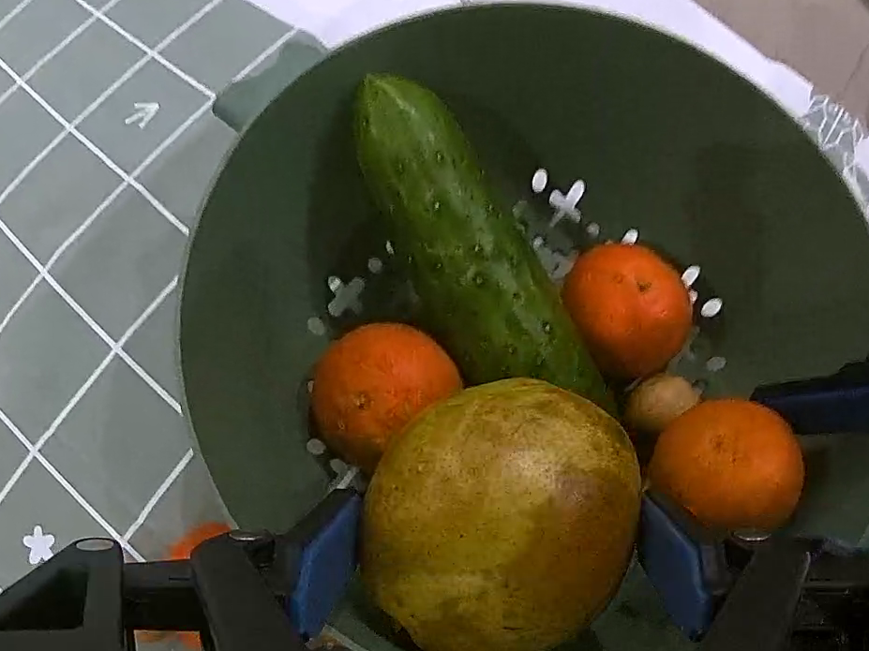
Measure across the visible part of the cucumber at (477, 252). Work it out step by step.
True size ≈ 3.5 cm
Endpoints: (414, 289), (520, 228)
Apparent size = sqrt((520 - 414)^2 + (289 - 228)^2) = 122 px
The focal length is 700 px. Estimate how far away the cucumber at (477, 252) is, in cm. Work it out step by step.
Distance = focal length * true size / apparent size = 700 * 3.5 / 122 = 20.1 cm
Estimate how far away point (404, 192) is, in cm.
18.9
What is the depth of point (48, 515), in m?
0.20
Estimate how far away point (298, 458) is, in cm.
19.3
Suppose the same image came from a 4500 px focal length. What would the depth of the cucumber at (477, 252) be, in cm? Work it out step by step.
Distance = focal length * true size / apparent size = 4500 * 3.5 / 122 = 129.1 cm
